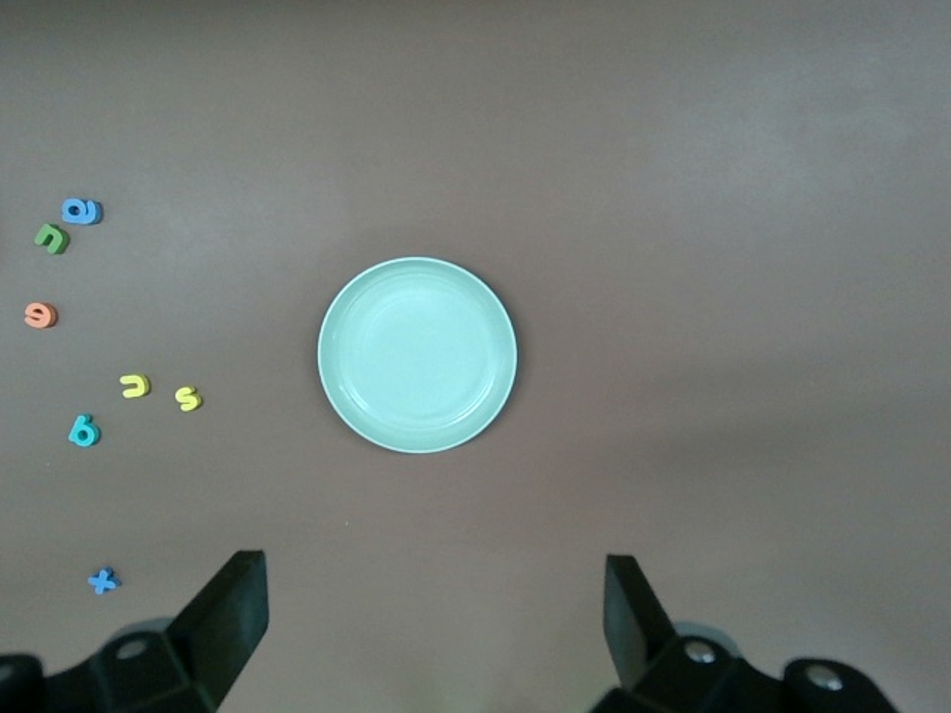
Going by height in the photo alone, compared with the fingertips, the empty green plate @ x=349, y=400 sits higher.
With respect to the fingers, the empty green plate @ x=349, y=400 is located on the left.
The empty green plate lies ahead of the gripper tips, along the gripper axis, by 43.2 cm.
